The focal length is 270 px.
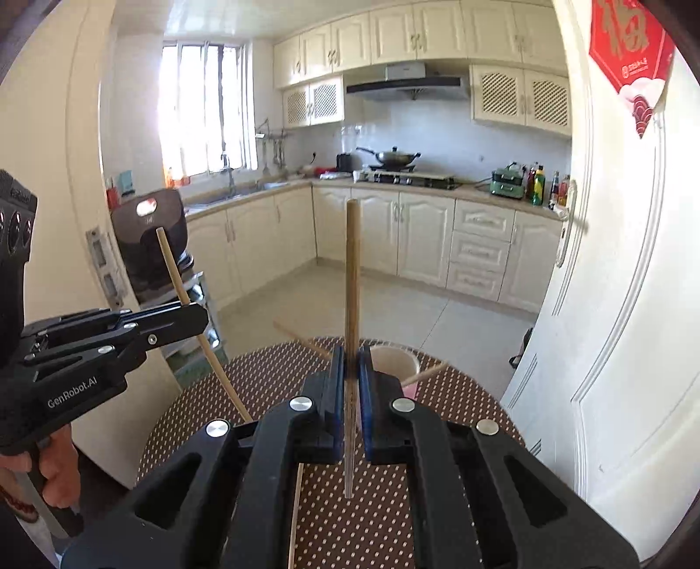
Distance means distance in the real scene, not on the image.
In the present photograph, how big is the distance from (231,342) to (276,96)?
230.2cm

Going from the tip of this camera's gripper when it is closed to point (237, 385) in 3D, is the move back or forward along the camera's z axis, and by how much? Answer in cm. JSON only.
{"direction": "forward", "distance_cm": 26.9}

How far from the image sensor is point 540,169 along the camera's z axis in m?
1.311

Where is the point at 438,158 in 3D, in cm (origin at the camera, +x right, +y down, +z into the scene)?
(71.6, -101.7, 190.8)

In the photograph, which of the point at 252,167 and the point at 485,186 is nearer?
the point at 485,186

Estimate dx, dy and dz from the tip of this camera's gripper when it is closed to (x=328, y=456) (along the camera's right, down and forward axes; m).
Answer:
(-0.006, 0.009, -0.067)

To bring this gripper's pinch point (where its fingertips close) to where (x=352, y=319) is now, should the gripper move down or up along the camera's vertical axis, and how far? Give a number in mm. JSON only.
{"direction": "up", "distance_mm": 23}

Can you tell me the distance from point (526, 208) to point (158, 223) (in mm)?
1787

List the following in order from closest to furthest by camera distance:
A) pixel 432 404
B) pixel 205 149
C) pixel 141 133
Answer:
pixel 432 404 < pixel 141 133 < pixel 205 149

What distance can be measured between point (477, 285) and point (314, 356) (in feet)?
5.136

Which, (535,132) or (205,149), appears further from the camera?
(205,149)

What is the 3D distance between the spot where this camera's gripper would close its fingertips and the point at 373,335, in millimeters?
1429

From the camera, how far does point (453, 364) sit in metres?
1.283

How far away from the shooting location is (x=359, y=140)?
87.08 inches

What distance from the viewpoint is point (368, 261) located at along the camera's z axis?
216.9 centimetres

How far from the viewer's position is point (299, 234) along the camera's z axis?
218.9cm

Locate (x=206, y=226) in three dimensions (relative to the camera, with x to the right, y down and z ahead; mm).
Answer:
(-861, -361, 1461)

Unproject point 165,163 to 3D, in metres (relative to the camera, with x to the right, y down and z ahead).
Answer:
(-1.418, -0.943, 1.586)

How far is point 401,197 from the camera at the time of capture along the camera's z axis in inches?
69.55

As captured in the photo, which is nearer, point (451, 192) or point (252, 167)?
point (451, 192)

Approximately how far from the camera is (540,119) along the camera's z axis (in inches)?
46.10

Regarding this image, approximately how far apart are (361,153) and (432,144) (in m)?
0.665

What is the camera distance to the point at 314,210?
2.246m

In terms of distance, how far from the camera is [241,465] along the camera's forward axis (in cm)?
6.2

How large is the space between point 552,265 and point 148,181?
9.083 ft

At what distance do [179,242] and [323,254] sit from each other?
1663 millimetres

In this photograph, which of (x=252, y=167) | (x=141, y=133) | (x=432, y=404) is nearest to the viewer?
(x=432, y=404)
